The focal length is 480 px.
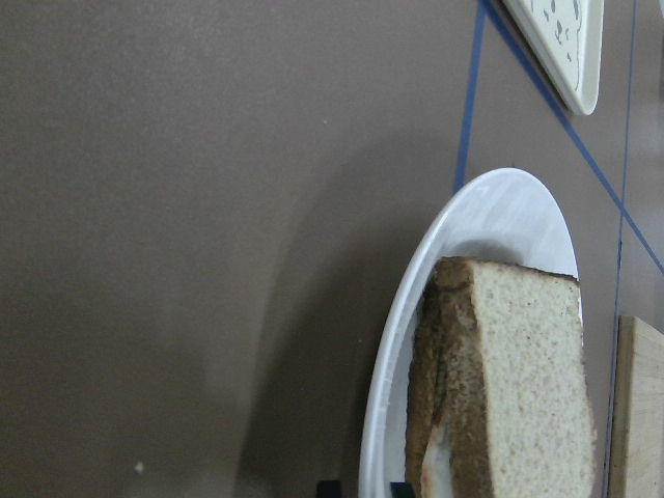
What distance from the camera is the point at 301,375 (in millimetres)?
171

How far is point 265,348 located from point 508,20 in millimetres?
265

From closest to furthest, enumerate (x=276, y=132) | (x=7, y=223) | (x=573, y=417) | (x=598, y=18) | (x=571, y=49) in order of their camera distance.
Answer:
(x=7, y=223), (x=276, y=132), (x=573, y=417), (x=571, y=49), (x=598, y=18)

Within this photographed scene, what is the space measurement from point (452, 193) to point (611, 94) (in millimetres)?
377

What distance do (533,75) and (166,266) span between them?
30.6 cm

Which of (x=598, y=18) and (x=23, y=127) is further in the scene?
(x=598, y=18)

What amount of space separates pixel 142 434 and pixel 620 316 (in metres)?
0.583

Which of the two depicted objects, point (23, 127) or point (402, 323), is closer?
point (23, 127)

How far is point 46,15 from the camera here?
10.8cm

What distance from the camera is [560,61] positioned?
0.375m

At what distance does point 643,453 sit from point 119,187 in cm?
69.5

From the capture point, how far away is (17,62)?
0.104m

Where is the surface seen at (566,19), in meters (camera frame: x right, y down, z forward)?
(0.188, -0.186, 0.385)

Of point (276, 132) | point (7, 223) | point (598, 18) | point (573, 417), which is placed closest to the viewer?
point (7, 223)

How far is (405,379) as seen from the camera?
18.7 centimetres

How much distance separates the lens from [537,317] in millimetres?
196

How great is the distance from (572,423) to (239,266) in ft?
0.514

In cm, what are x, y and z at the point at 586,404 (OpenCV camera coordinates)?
(11.4, 6.8, 21.6)

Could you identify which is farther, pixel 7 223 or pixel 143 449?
pixel 143 449

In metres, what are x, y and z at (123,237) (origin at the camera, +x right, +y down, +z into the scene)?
(-0.053, -0.004, 0.123)

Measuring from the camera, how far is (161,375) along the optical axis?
131 mm

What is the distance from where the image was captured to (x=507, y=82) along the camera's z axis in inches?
11.96

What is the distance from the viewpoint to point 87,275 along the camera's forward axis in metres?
0.116
